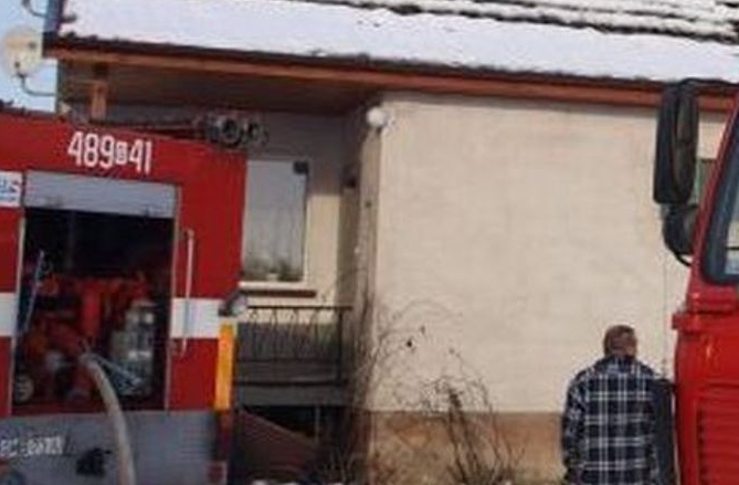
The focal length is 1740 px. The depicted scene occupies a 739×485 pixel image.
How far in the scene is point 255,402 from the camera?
15325mm

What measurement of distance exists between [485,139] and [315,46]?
1.74 meters

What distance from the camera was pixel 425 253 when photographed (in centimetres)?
1484

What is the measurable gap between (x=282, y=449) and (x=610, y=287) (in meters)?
3.26

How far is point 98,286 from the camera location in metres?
10.2

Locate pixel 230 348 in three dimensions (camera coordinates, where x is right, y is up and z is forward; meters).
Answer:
(-0.86, -0.65, 10.78)

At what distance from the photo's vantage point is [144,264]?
34.9ft

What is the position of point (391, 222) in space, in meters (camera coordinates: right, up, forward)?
(0.19, 0.17, 14.77)

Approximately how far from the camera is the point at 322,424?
51.0ft

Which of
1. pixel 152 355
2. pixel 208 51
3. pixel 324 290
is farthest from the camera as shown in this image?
pixel 324 290

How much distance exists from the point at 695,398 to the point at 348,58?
28.9ft

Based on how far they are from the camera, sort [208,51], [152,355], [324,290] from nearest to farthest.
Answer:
1. [152,355]
2. [208,51]
3. [324,290]

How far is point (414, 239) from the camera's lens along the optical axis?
14825 millimetres

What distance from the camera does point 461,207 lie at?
14930 mm

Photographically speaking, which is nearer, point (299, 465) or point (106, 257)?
point (106, 257)

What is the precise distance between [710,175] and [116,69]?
29.1 feet

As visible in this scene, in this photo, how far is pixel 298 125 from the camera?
16687mm

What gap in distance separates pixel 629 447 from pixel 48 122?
3.59 m

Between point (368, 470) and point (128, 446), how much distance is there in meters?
5.05

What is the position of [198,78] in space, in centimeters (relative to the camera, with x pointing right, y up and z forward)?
(-146, 139, 1484)

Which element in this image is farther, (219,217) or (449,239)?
(449,239)

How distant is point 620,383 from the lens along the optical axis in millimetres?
9186
